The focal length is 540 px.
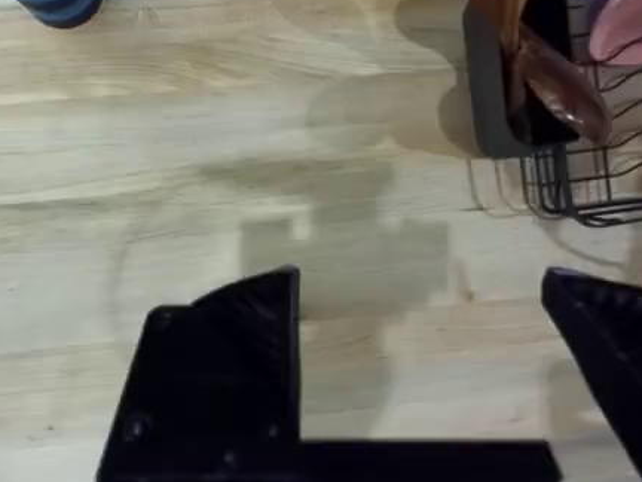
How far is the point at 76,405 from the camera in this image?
1.654ft

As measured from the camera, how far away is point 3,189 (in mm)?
499

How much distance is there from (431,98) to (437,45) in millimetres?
53

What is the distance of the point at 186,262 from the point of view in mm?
514

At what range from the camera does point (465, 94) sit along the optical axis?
1.770 ft

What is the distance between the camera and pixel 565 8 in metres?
0.41

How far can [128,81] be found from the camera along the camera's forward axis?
511mm

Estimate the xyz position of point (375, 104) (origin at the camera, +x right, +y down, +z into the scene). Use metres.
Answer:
(0.052, -0.132, 0.532)

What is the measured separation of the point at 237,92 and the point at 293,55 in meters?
0.07

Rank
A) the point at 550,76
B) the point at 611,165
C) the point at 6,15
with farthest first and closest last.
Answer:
the point at 611,165
the point at 6,15
the point at 550,76

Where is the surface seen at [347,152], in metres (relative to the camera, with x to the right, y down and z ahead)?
(0.025, -0.086, 0.528)

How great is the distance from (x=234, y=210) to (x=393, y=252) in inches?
6.29

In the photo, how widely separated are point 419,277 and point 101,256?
307 mm

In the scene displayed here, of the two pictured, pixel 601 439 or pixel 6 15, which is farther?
pixel 601 439

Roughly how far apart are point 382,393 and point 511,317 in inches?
5.85

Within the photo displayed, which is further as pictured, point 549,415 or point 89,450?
point 549,415

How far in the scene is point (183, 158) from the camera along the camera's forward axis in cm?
51.4

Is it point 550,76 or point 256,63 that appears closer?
point 550,76

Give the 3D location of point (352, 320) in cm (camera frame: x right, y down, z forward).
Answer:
(3.1, 7.8, 52.8)

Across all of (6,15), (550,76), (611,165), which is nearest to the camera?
(550,76)

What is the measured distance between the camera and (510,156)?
1.618 feet

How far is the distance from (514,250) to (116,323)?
0.39 meters

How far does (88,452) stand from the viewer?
505 mm
